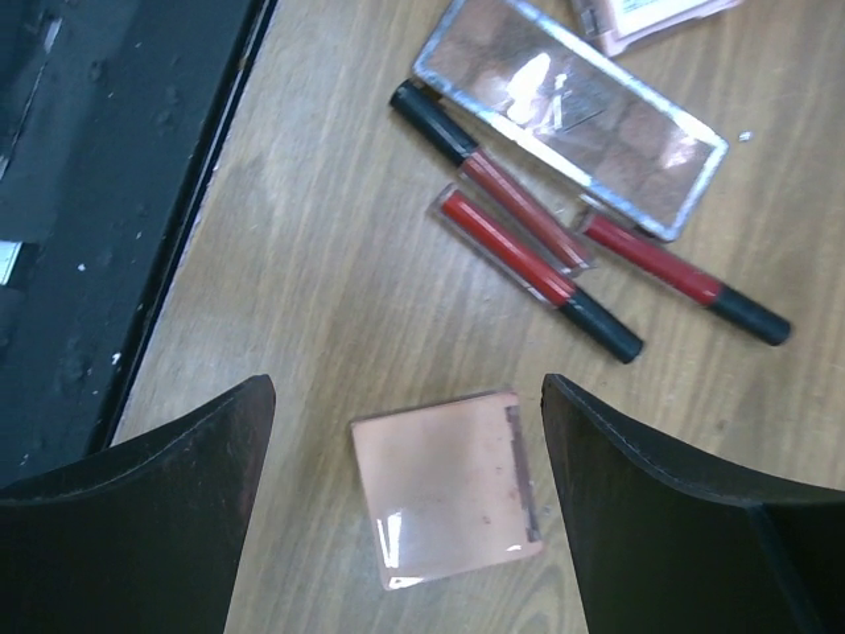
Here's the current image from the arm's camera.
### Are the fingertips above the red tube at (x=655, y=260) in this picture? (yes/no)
no

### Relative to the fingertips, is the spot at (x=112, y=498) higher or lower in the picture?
lower

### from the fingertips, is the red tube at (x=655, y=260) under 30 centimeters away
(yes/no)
yes

